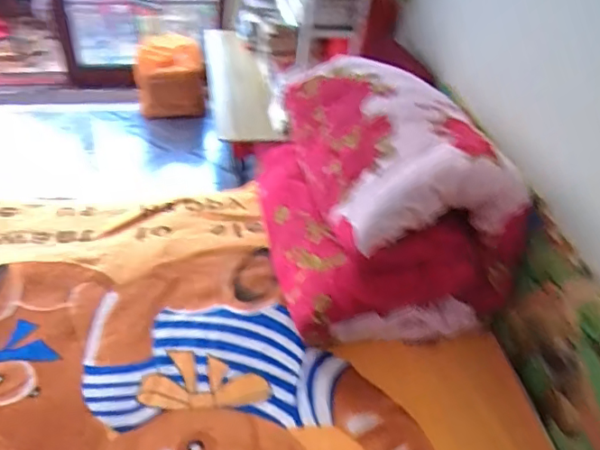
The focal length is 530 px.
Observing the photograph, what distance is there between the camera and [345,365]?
1.151 metres

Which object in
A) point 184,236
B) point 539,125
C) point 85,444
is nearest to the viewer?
point 85,444

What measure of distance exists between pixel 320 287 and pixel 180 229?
514 mm

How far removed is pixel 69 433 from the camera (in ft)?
3.354

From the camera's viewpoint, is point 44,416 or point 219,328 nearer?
point 44,416

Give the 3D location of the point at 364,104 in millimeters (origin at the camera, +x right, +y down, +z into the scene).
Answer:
(145, -275, 1218)

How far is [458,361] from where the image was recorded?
1209 millimetres

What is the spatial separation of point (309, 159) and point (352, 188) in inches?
9.57

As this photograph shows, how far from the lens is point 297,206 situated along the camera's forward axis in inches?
55.66

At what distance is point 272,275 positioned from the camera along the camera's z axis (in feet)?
4.451

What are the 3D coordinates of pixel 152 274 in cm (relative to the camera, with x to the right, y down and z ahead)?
(-38.5, 12.9, 136.4)

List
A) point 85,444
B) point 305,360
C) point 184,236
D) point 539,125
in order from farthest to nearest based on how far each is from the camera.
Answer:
point 539,125
point 184,236
point 305,360
point 85,444

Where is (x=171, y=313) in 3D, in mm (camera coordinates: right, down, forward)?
(-313, 216, 1280)

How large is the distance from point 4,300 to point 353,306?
831 mm

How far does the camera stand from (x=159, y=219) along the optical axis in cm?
151.6

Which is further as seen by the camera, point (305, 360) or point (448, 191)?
point (305, 360)

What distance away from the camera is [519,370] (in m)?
1.184

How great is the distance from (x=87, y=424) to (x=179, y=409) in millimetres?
180

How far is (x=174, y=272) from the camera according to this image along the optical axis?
1378 millimetres

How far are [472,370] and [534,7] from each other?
1157mm

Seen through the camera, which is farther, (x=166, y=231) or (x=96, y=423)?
(x=166, y=231)

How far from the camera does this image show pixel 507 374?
118.1cm

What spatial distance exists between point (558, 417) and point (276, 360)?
0.586 metres
